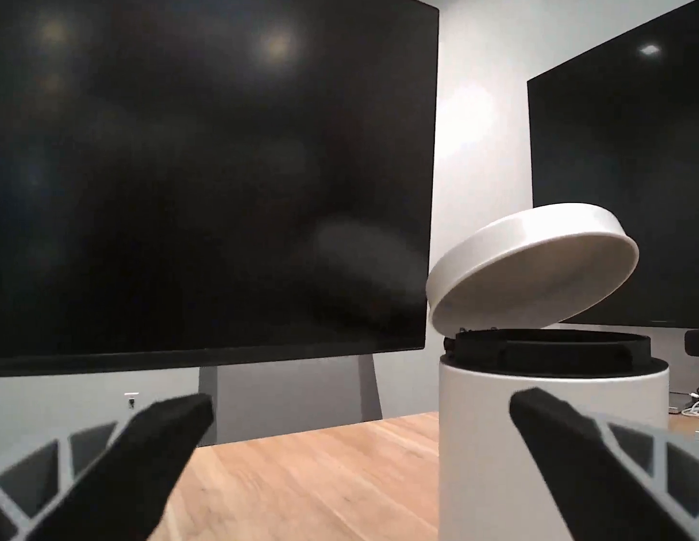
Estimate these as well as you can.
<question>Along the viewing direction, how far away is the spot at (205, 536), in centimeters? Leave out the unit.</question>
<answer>52.4</answer>
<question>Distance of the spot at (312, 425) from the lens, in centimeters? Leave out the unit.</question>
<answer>113.7</answer>
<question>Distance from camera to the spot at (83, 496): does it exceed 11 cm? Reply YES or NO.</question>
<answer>NO</answer>
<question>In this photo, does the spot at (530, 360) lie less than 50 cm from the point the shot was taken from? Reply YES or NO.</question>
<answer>YES</answer>
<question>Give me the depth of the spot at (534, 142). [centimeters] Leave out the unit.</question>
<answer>173.4</answer>
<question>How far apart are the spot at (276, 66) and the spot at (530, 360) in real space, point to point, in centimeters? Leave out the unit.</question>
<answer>29.8</answer>
